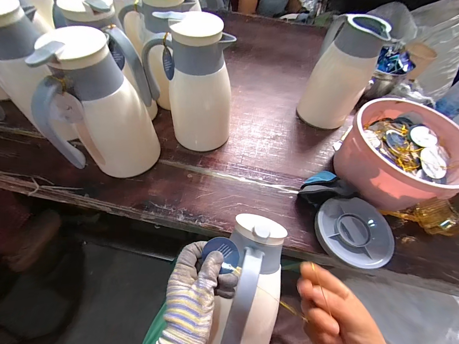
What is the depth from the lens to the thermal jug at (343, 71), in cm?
54.7
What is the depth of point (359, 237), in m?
0.398
